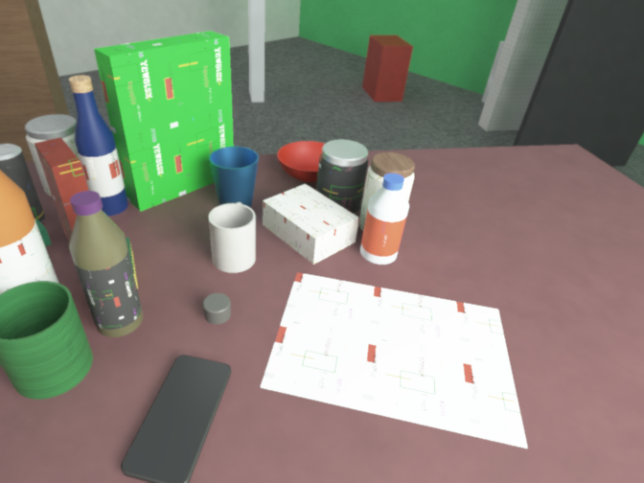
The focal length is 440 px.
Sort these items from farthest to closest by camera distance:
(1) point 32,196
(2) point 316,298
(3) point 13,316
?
(1) point 32,196 → (2) point 316,298 → (3) point 13,316

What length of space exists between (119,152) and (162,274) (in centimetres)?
24.4

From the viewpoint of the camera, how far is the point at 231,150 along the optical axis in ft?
2.598

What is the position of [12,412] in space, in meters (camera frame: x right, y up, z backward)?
(-0.337, -0.187, -0.453)

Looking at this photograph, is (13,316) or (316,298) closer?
(13,316)

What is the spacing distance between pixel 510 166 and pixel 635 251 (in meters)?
0.318

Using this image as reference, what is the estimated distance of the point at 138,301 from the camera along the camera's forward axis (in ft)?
1.817

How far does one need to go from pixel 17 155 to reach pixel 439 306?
67.6 centimetres

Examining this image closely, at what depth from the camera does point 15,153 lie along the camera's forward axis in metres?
0.637

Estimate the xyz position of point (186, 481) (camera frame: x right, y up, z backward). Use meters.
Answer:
(-0.131, -0.232, -0.413)

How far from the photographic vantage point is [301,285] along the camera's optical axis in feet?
2.155

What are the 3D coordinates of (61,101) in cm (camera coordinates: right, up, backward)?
(-111.0, 60.1, -179.1)

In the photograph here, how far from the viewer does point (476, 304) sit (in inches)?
26.00

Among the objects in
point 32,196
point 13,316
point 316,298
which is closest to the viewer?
point 13,316

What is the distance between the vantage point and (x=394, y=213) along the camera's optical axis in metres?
0.655

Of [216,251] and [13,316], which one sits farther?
[216,251]

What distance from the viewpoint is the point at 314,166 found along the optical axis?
95.0 cm

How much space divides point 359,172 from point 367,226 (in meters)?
0.120

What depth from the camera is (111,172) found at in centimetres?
71.2

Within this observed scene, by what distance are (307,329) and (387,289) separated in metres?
0.148

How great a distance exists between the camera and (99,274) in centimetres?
48.2

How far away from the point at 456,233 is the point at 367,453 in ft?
1.490

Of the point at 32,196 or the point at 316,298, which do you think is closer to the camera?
the point at 316,298
